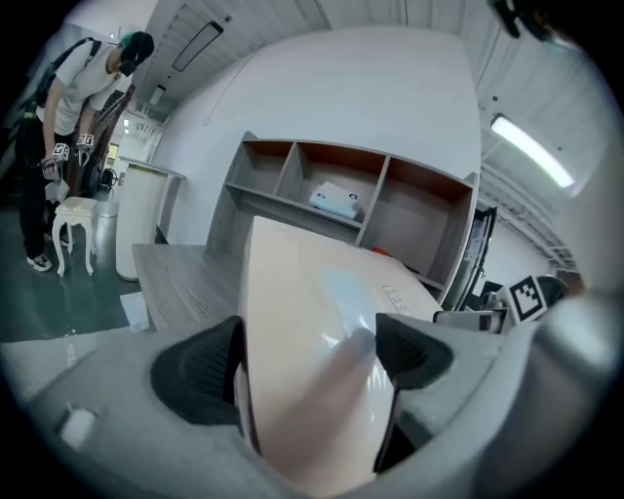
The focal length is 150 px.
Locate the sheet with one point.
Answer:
[313, 313]

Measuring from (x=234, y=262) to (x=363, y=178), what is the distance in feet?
2.131

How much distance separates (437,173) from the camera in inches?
11.45

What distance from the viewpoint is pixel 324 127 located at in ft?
1.729

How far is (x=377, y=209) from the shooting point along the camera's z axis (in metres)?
0.466

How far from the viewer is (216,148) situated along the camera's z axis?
814 millimetres

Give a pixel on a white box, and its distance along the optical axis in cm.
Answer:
(335, 200), 40.3 cm

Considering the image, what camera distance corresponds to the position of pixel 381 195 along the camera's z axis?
0.460 metres

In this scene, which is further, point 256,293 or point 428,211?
point 428,211

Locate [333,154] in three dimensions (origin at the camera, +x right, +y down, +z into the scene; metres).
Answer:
(0.070, -0.311, 0.440)

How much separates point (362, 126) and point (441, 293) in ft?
2.082

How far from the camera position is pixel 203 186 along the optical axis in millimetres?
852

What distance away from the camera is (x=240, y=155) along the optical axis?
22.19 inches

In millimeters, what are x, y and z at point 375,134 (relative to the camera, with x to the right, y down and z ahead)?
(239, -428, 452)

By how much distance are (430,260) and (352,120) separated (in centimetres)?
61.1

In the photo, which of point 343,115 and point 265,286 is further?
point 343,115

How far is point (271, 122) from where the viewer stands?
2.077ft

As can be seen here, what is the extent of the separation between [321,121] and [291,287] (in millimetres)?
727

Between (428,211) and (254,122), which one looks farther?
(254,122)
